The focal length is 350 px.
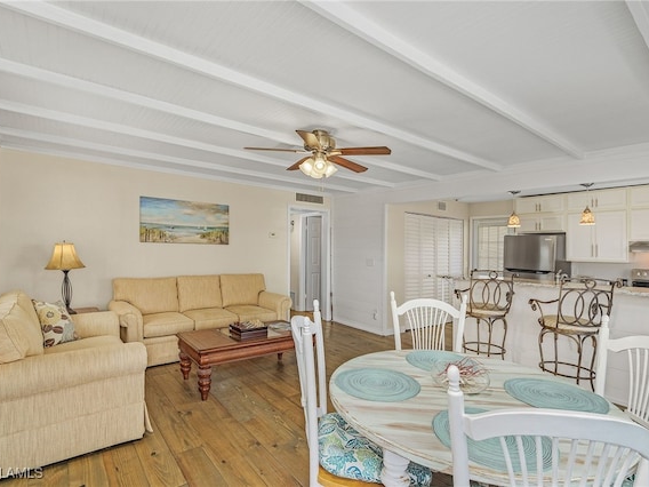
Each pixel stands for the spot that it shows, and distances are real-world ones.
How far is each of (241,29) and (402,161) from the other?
2676 mm

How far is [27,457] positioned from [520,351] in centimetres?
427

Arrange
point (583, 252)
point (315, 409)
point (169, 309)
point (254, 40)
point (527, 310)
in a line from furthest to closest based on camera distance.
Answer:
point (583, 252) → point (169, 309) → point (527, 310) → point (254, 40) → point (315, 409)

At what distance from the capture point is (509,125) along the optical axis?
2.81 m

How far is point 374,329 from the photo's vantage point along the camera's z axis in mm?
5631

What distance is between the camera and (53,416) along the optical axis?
2163 millimetres

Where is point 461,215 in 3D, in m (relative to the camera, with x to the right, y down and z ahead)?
(2.75, -0.56, 6.97)

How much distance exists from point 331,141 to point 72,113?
2075 millimetres

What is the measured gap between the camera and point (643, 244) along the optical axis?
488 centimetres

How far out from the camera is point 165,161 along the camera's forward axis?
164 inches

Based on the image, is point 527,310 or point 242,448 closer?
point 242,448

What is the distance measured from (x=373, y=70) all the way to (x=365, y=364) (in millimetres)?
1680

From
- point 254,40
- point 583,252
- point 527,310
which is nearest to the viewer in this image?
point 254,40

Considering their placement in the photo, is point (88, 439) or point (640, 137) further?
point (640, 137)

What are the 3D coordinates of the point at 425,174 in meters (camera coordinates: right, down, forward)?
(1.29, -0.88, 4.42)

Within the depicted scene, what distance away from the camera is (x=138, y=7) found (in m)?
1.54

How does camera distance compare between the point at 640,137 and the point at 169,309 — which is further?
the point at 169,309

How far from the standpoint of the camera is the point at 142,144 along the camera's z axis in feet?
11.7

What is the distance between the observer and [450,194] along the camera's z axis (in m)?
4.63

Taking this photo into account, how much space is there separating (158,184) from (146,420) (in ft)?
10.1

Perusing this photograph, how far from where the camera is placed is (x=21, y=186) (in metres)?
3.80

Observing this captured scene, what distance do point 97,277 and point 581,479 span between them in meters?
4.77

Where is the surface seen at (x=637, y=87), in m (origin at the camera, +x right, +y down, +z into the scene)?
(1.93, -0.96, 2.12)
